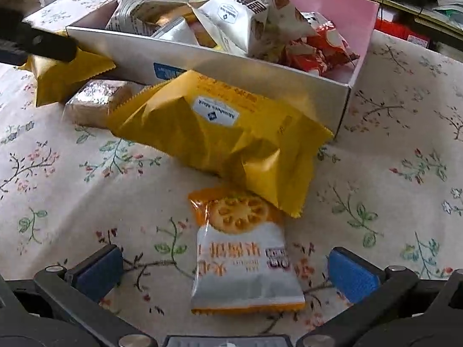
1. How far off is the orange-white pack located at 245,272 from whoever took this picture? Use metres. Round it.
Roughly 0.13 m from the viewpoint.
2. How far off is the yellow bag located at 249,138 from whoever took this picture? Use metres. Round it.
Roughly 0.15 m from the viewpoint.
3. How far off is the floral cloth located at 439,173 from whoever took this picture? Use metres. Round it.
Roughly 0.19 m from the viewpoint.
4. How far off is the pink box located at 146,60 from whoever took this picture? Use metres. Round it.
Roughly 0.22 m from the viewpoint.
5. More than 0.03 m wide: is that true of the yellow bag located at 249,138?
Yes.
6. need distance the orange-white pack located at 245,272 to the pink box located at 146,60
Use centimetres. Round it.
I get 17 cm.
